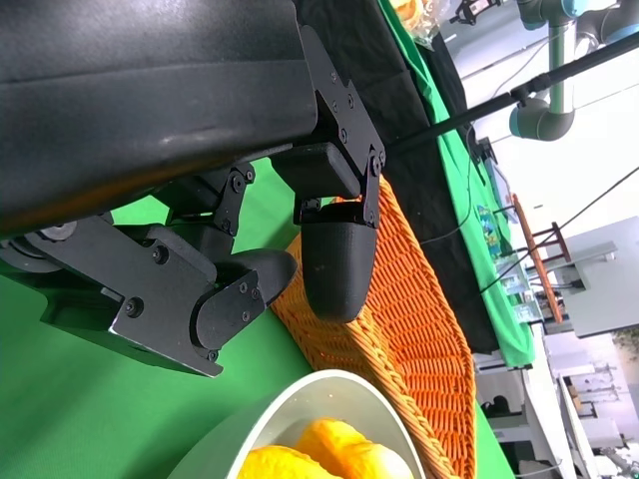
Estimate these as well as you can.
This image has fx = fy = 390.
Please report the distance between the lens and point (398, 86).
747 mm.

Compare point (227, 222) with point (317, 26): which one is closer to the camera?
Point (227, 222).

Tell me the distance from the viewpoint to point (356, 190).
128 mm.

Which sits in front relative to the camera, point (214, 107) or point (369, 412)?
Point (214, 107).

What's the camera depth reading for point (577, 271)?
1383 mm.

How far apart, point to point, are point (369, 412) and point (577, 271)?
1436 mm.

